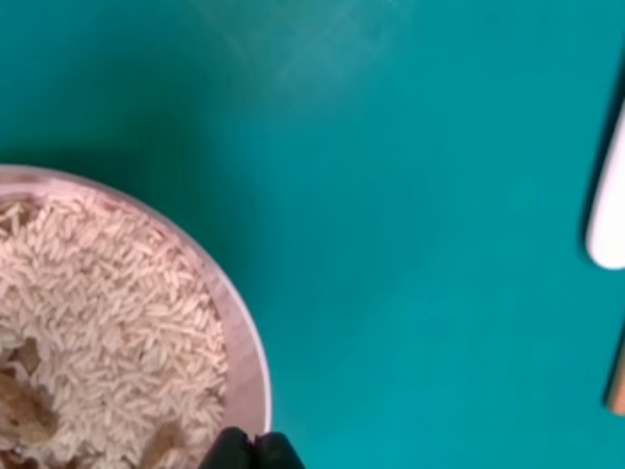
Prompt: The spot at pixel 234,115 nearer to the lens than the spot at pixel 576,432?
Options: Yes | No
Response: Yes

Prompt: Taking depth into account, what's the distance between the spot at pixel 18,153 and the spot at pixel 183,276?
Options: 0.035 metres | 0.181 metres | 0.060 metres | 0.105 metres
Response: 0.060 metres

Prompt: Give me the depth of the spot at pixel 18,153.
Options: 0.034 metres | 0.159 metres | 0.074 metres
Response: 0.159 metres

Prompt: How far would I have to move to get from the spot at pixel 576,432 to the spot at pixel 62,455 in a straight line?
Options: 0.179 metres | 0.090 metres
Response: 0.179 metres

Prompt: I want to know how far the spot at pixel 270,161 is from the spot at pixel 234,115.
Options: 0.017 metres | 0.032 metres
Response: 0.017 metres

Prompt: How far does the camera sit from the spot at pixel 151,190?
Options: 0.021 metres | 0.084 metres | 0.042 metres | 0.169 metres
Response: 0.169 metres

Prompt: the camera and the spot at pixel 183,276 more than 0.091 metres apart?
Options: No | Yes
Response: Yes

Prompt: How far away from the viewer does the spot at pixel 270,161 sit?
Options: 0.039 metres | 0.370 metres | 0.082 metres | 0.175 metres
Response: 0.175 metres

